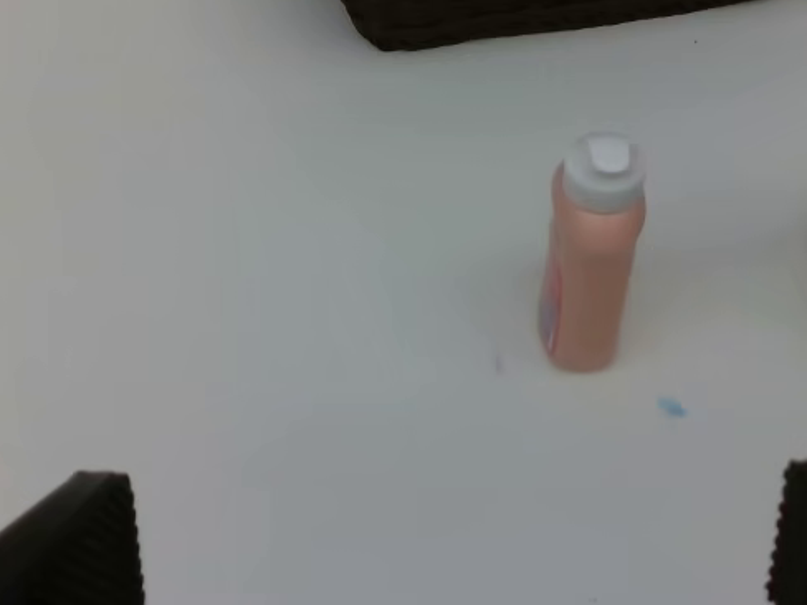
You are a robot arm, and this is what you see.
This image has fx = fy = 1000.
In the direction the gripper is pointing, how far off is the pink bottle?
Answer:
That'd be 22.2 centimetres.
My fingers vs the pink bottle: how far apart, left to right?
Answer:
5.7 centimetres right.
